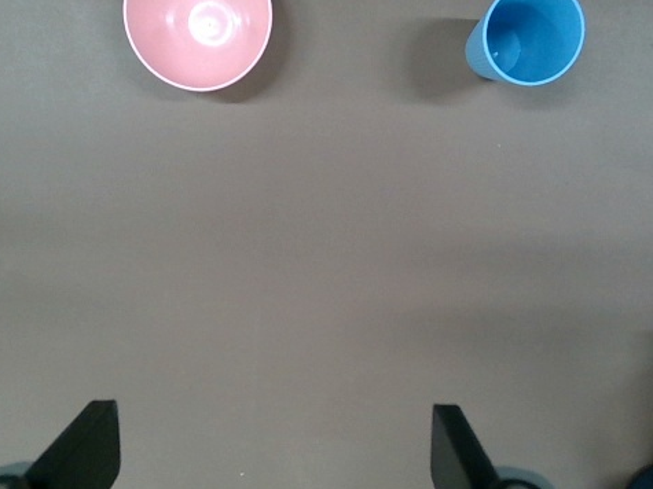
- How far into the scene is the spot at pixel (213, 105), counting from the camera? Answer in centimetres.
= 53.8
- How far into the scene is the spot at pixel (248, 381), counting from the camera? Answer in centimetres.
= 60.8
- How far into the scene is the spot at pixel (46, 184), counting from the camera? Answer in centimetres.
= 55.5
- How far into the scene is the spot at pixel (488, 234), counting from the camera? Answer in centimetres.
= 57.1
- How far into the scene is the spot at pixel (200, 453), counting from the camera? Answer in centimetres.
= 63.0
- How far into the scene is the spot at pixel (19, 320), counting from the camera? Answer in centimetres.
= 59.0
